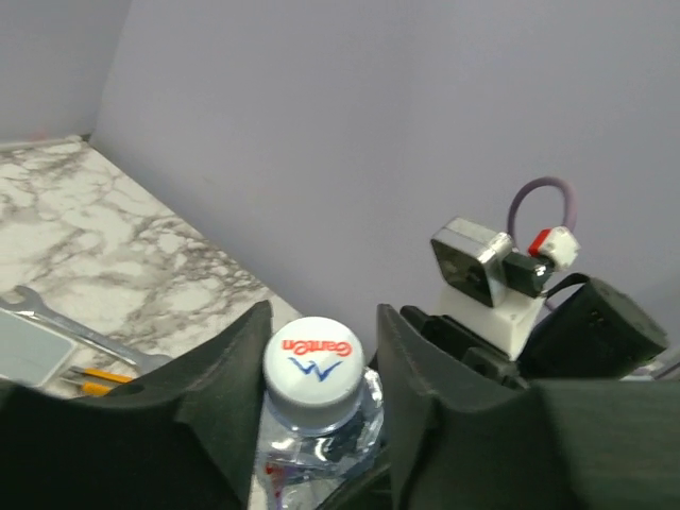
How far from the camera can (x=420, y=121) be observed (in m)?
0.621

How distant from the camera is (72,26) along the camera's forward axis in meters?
0.633

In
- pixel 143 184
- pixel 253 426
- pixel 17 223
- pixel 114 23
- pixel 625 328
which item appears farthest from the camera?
pixel 143 184

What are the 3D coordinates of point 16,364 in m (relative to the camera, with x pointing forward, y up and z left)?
(0.419, -0.107, 0.333)

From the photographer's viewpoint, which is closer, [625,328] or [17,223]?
[625,328]

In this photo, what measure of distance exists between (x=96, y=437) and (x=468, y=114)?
2.071 feet

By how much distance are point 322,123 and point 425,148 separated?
17.0cm

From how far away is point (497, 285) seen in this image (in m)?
0.226

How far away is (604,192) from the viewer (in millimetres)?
578

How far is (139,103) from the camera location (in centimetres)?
75.8

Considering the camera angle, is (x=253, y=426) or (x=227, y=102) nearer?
(x=253, y=426)

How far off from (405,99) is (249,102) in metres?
0.262

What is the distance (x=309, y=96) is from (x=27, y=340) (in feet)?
1.635

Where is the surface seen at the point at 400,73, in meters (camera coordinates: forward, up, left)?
(0.604, 0.272, -0.082)

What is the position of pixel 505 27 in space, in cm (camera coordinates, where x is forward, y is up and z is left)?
(54.2, 30.7, -21.3)

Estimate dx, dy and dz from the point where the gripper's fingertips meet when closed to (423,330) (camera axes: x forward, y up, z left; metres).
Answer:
(0.090, -0.022, -0.053)

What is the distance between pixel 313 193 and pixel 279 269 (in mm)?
168

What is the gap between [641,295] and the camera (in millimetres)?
614

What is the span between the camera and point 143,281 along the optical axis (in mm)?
616

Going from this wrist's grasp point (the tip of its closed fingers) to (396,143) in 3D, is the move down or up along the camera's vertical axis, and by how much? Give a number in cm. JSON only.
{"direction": "up", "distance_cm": 19.9}

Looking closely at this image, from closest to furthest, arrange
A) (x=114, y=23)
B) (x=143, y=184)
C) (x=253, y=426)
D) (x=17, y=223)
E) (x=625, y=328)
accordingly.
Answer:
(x=253, y=426) → (x=625, y=328) → (x=17, y=223) → (x=114, y=23) → (x=143, y=184)

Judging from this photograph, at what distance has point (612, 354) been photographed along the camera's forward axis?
0.244 metres

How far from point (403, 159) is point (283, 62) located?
244 mm

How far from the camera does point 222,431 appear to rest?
7.9 centimetres

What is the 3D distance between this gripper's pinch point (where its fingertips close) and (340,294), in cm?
62.6

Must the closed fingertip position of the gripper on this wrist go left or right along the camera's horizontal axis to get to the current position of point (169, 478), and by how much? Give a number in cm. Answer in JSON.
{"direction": "left", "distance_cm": 1.9}

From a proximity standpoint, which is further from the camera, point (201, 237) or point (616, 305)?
point (201, 237)
